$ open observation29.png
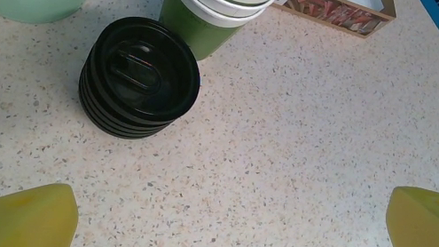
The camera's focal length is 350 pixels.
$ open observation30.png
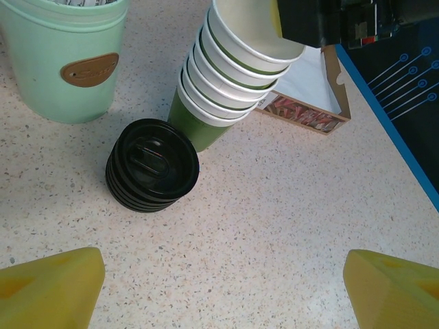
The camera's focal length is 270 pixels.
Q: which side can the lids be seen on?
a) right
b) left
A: b
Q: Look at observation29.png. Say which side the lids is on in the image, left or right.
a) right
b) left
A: b
